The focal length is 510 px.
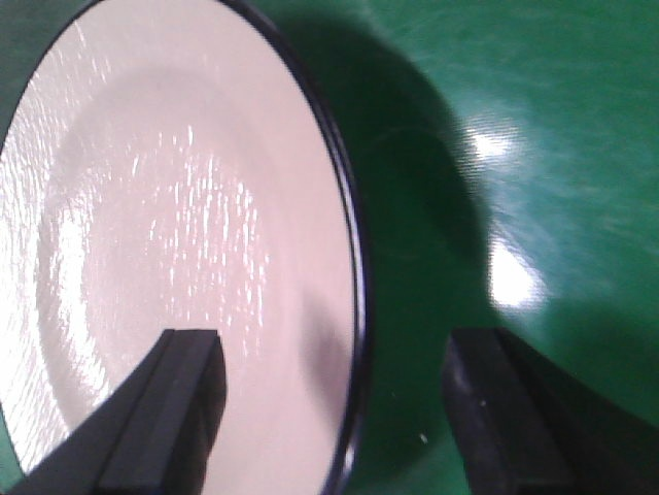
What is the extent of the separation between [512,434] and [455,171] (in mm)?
99

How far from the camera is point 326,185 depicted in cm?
12.7

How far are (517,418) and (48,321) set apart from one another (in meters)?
0.238

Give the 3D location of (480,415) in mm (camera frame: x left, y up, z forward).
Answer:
(-25, -30, 82)

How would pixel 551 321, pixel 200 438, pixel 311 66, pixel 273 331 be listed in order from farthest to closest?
pixel 311 66 → pixel 273 331 → pixel 551 321 → pixel 200 438

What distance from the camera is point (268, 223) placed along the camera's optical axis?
0.166 m

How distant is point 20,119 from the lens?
0.242 m

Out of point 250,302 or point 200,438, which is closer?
point 200,438

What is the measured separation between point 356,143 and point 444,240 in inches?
1.86

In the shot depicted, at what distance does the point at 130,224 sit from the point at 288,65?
0.409 feet

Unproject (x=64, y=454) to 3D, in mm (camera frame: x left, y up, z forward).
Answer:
(37, -32, 72)

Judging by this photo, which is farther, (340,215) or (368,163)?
(368,163)

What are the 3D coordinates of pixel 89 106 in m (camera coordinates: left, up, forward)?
(0.101, 0.053, 0.218)

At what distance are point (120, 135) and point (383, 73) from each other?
4.52 inches

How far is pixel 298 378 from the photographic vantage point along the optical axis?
5.81 inches

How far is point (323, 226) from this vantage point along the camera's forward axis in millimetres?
132

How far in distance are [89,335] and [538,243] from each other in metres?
0.201

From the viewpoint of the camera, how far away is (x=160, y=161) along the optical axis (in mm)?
207

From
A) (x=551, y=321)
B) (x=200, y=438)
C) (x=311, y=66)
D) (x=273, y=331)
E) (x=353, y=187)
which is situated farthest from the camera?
(x=311, y=66)

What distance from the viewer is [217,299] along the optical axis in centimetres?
19.2

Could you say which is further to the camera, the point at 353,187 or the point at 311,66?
the point at 311,66

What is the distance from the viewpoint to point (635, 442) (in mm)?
67

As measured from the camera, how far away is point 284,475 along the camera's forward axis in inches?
5.71
